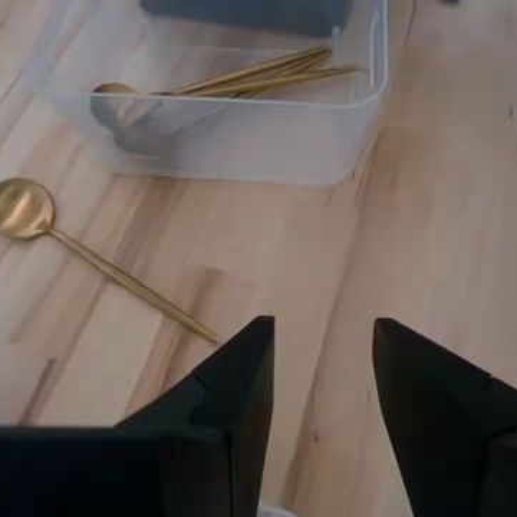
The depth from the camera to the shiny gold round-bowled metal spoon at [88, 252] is 28.6 cm.
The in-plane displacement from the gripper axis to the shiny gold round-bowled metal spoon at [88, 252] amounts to 13.5 cm left and 3.6 cm down.
